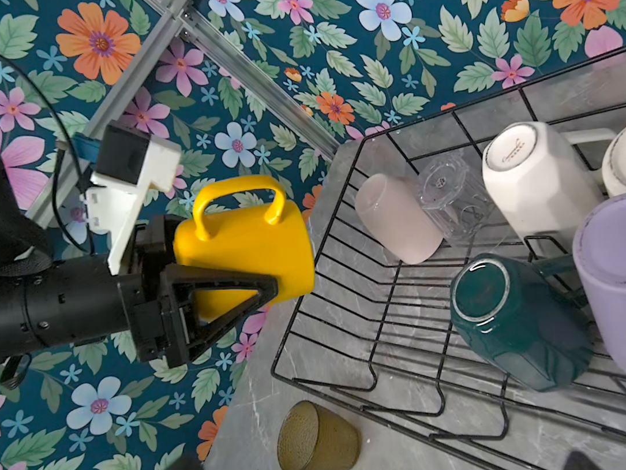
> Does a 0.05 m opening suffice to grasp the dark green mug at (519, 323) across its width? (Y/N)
N
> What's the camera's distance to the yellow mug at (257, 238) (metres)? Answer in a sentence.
The camera sees the yellow mug at (257, 238) at a depth of 0.299 m.
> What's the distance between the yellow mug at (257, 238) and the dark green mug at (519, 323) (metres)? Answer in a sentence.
The direct distance between the yellow mug at (257, 238) and the dark green mug at (519, 323) works out to 0.200 m.
